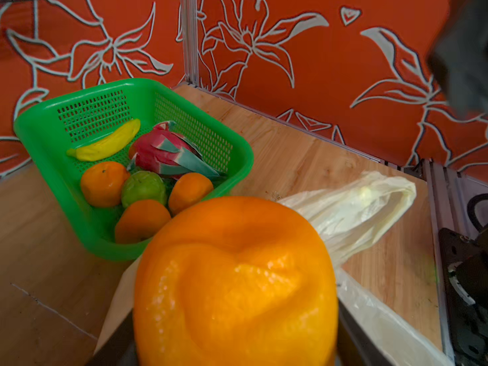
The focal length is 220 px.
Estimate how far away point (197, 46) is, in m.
0.734
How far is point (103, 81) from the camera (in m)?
0.536
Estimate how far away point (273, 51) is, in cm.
62.0
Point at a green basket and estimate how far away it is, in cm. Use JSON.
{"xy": [27, 128], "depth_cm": 36.4}
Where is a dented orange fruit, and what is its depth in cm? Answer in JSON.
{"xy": [235, 278], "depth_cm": 6.1}
